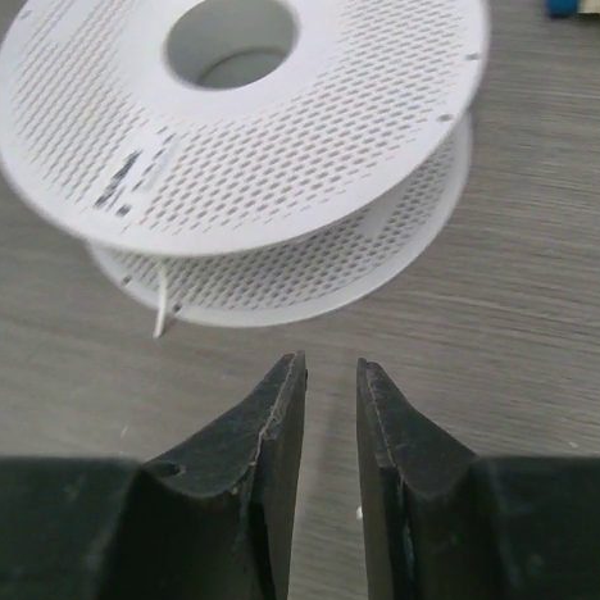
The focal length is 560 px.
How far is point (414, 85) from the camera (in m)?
0.197
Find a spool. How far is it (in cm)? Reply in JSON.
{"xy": [232, 135], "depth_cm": 19.7}
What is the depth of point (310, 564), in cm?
19.8
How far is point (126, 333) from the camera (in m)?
0.245
